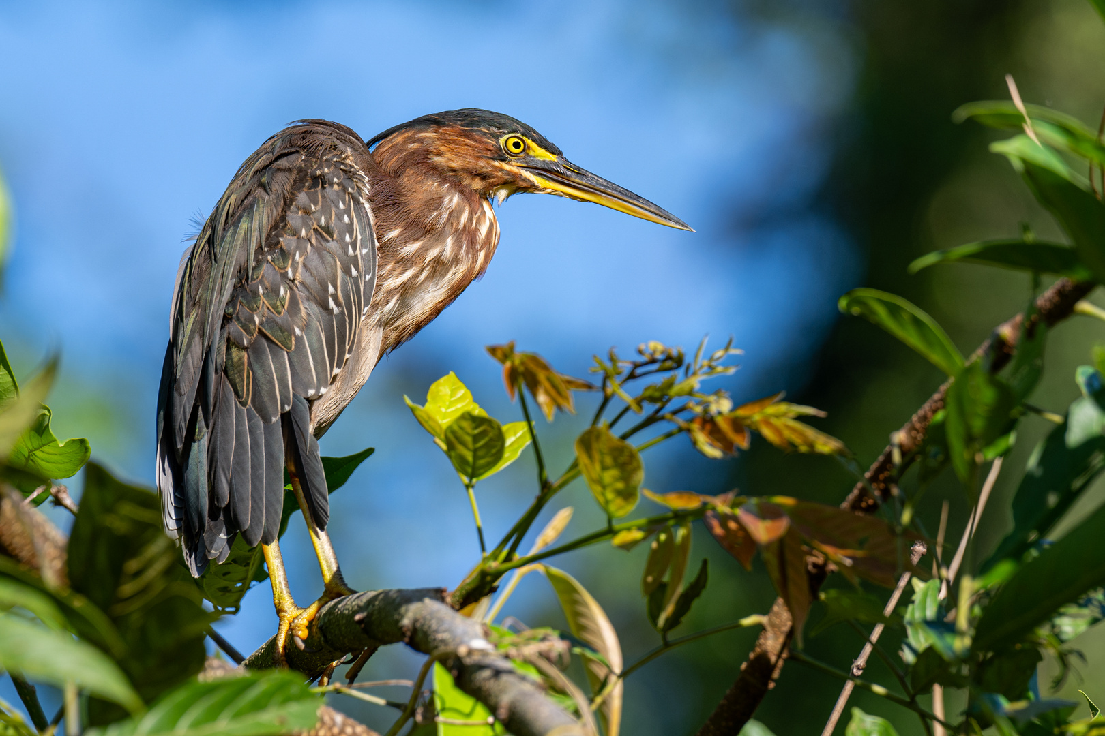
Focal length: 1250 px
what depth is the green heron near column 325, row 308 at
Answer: 498 millimeters
